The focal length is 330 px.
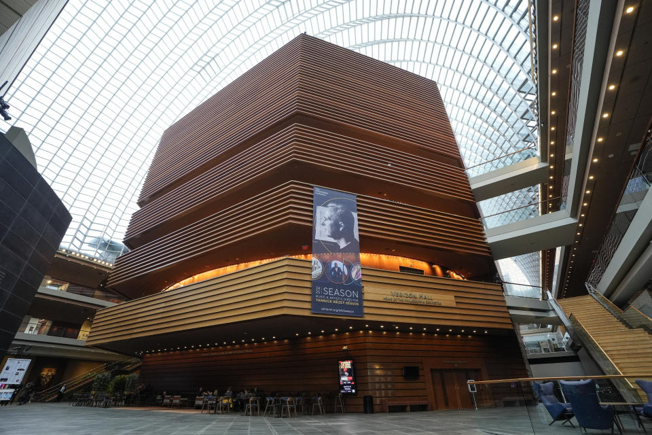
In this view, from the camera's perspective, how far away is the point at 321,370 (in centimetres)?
1172

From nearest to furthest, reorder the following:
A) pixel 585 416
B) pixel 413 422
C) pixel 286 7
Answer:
pixel 585 416
pixel 413 422
pixel 286 7

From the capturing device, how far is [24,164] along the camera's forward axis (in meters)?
9.54

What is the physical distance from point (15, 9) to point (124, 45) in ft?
75.7

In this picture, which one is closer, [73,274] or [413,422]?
[413,422]

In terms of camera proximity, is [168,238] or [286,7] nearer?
[168,238]

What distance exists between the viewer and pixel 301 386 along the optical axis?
1192 centimetres

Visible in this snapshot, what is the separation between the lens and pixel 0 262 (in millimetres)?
8719

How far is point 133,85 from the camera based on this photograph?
27.0 metres

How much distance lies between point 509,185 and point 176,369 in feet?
58.9

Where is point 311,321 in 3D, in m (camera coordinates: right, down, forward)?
(-0.43, 3.06, 9.81)

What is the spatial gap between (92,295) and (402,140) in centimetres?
2506

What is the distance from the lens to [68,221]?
12.6m

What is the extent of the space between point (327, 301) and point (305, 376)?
4.45 metres

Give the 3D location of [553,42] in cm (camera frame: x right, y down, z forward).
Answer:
(717, -550, 1052)

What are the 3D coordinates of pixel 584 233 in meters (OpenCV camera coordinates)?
(12.22, 0.75, 15.83)

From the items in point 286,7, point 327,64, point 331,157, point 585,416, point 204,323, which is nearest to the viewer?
point 585,416

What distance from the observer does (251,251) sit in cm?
1209

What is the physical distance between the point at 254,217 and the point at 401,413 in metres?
7.54

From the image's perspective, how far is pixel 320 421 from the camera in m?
7.98

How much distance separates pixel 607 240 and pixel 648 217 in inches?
215

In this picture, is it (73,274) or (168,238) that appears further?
(73,274)

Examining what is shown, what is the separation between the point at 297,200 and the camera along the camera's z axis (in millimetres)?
10703
